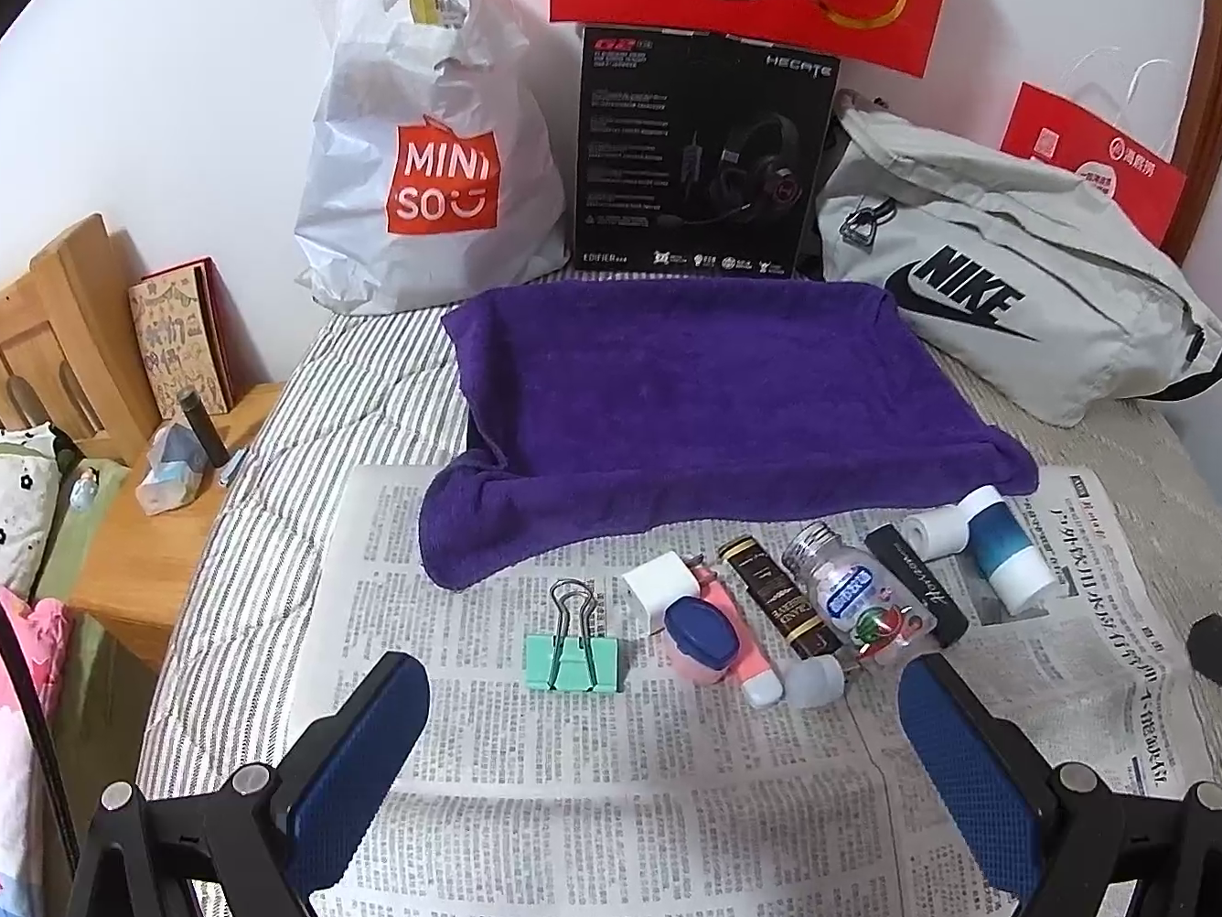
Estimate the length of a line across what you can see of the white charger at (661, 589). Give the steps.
True span ≈ 2.8 cm
Edge pixels: (639, 602), (692, 573)
Span in pixels = √((692 - 639)² + (602 - 573)²) = 60 px
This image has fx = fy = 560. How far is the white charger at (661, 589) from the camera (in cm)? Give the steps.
Depth = focal length × true span / span in pixels = 560 × 2.8 / 60 = 26.1 cm
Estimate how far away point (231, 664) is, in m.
0.222
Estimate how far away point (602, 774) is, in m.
0.213
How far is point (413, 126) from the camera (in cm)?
30.8
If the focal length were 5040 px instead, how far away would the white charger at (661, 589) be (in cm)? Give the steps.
Depth = focal length × true span / span in pixels = 5040 × 2.8 / 60 = 235.2 cm
